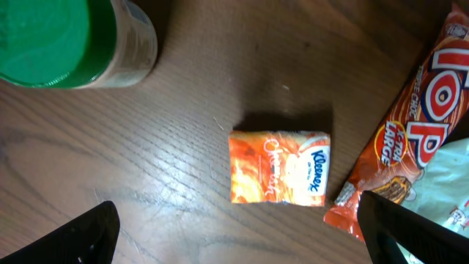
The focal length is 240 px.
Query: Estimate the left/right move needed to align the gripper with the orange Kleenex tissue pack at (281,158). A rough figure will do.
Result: 3 cm right
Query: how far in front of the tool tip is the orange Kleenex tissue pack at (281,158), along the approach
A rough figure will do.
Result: approx. 7 cm
